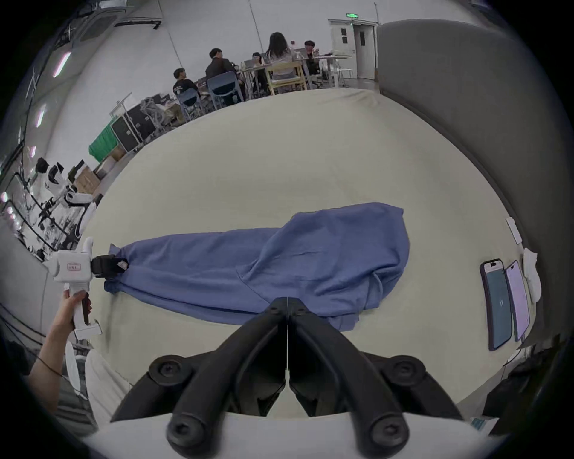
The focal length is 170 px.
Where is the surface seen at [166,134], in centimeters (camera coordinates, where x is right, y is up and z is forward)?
(-99.2, 78.6, 103.4)

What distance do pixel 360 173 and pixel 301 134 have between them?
0.824 ft

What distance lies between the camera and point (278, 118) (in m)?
0.59

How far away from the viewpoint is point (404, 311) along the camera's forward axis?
0.17 meters

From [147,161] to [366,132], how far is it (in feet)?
3.74

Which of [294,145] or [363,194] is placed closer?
[363,194]

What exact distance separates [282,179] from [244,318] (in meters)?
0.28

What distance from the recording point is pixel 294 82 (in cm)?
196.2

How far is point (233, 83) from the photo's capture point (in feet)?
6.25

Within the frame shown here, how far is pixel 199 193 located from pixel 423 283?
501 millimetres

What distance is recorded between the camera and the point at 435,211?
245 millimetres

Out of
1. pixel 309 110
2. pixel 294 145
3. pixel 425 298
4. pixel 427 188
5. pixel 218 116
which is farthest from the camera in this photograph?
pixel 218 116

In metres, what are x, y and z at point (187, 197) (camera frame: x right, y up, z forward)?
(-0.264, 0.087, 0.399)

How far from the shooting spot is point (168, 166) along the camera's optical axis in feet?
1.86

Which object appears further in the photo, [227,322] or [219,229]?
[219,229]

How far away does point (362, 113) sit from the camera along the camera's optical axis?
1.741 feet

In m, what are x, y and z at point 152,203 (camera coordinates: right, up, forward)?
(-0.433, 0.085, 0.435)

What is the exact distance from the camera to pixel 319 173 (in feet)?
1.15

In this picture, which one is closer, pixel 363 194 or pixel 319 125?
pixel 363 194

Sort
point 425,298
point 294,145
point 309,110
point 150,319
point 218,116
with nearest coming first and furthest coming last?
point 425,298 < point 150,319 < point 294,145 < point 309,110 < point 218,116

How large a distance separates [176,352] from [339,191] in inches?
15.92

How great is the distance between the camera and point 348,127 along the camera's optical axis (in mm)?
464

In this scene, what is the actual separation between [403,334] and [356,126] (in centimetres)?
56.8
